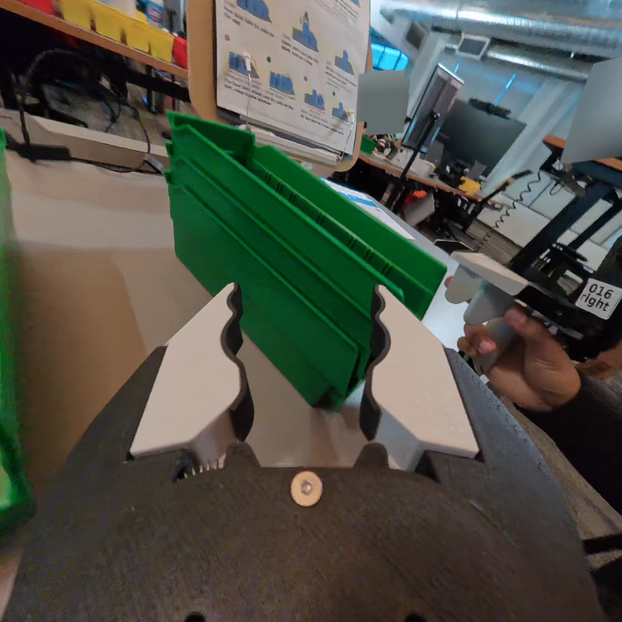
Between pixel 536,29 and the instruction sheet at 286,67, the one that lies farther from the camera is pixel 536,29.
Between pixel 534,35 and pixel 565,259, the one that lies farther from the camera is pixel 534,35.
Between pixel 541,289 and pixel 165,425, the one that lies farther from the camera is pixel 541,289.
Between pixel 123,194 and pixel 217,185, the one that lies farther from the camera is pixel 123,194.
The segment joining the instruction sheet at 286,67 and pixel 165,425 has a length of 0.54 meters.
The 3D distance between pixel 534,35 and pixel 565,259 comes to 4.94 meters.
